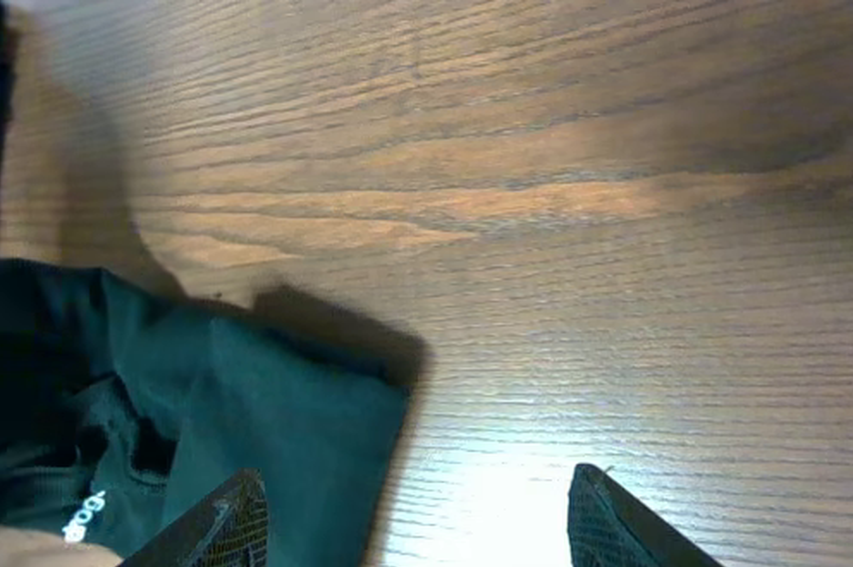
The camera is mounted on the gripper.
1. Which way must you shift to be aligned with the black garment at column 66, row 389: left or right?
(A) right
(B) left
(B) left
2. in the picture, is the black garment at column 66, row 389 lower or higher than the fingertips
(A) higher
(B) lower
(A) higher
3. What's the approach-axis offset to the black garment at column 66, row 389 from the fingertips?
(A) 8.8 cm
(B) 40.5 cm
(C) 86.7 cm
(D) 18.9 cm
(D) 18.9 cm
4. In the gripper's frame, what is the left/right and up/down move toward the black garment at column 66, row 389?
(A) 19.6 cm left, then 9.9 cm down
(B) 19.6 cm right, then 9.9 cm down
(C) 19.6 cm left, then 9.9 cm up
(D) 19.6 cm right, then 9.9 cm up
(A) 19.6 cm left, then 9.9 cm down
